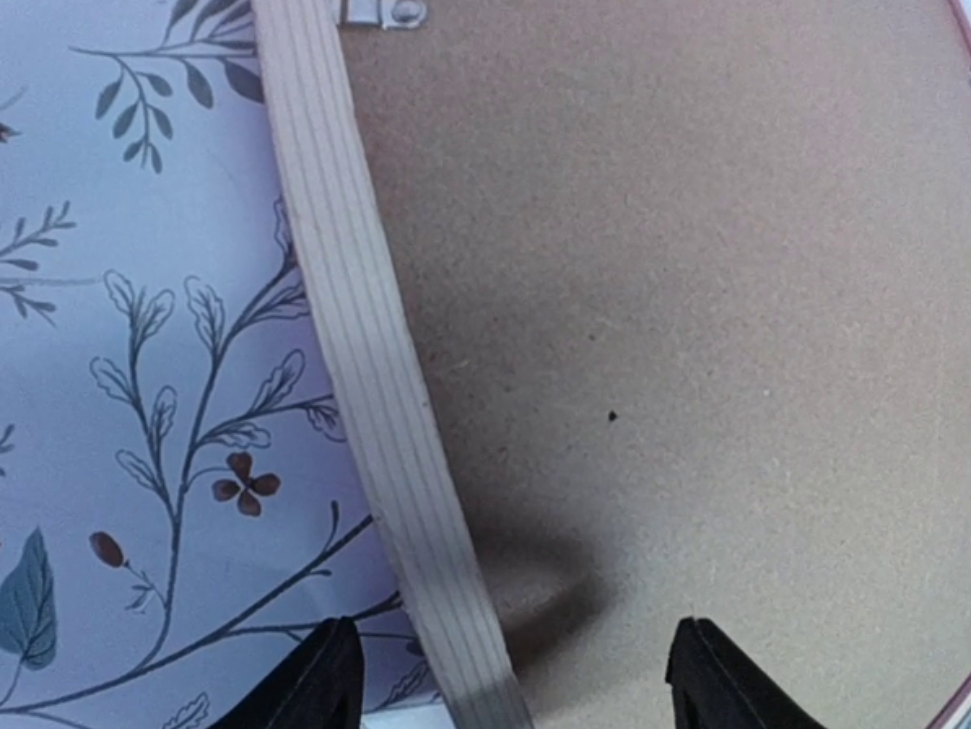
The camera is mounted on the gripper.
| forward gap from the gripper tips along the tool axis to the small metal clip seen at (x=355, y=8) (centimetres) | 5.6 |
| Tool tip up/down in camera frame to the small metal clip seen at (x=355, y=8) | up |
| the small metal clip seen at (x=355, y=8) side relative to gripper (left/right) | left |
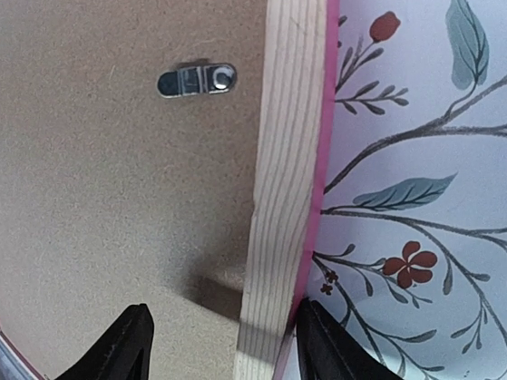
| forward gap from the gripper tips along the tool axis to the small metal clip seen at (x=208, y=78) (centimetres) | 3.0 |
| Tool tip up/down in camera frame to the small metal clip seen at (x=208, y=78) | up |
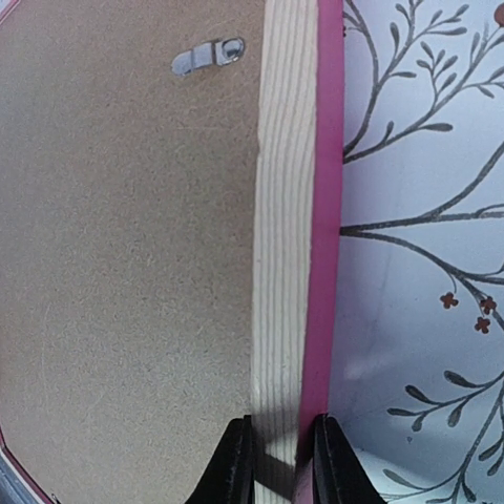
| forward gap from the gripper tips along the tool axis to the small metal clip seen at (x=219, y=53) (centimetres) | 5.3 |
| Tool tip up/down in camera frame to the small metal clip seen at (x=219, y=53) | up |
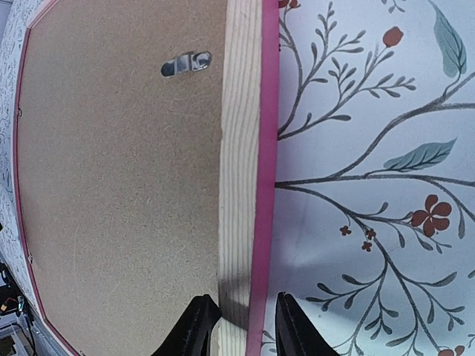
| forward gap from the gripper tips along the tool axis to the small metal clip seen at (x=194, y=62) (centimetres) | 5.2 |
| Tool tip up/down in camera frame to the small metal clip seen at (x=194, y=62) | up |
